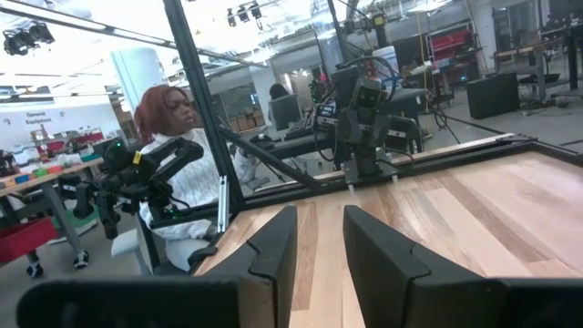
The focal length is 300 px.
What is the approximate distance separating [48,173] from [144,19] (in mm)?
2354

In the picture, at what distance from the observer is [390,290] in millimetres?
67

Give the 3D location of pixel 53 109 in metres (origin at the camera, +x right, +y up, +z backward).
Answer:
(-3.592, 0.841, -4.396)

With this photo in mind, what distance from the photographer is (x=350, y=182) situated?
729mm

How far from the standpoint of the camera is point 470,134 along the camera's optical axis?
3.65 metres

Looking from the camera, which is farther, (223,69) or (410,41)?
(223,69)

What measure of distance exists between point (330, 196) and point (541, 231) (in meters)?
0.42

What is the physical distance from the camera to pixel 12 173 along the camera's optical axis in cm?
323.0

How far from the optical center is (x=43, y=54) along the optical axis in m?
4.31

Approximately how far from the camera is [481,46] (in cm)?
428.0

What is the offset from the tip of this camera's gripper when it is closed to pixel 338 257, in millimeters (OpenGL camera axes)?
(63, -128, -364)

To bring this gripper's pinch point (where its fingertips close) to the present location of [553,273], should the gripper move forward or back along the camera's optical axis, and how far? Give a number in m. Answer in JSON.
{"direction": "forward", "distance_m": 0.218}

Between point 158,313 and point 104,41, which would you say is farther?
point 104,41

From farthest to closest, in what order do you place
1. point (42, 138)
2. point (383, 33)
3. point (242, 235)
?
point (42, 138) → point (383, 33) → point (242, 235)

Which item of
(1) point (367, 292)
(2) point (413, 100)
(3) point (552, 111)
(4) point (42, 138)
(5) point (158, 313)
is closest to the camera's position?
(5) point (158, 313)

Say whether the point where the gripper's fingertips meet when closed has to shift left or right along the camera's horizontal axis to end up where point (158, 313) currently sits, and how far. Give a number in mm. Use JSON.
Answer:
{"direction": "left", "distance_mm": 27}

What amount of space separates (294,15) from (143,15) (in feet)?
7.45

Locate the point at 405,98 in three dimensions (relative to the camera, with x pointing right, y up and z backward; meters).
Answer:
(0.452, 0.267, -1.175)

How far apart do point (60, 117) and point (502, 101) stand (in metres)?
6.48

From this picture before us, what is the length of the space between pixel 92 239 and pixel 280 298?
183.16 inches

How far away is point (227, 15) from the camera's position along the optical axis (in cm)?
481.5

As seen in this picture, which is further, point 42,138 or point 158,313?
point 42,138

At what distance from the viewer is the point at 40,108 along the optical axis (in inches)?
169.68

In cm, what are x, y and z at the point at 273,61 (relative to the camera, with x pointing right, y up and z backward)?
(-31.5, 176.0, -498.9)

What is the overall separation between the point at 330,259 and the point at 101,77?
5342 millimetres

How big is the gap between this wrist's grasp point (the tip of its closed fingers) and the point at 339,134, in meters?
0.46

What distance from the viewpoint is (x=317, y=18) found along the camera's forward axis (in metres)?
4.86
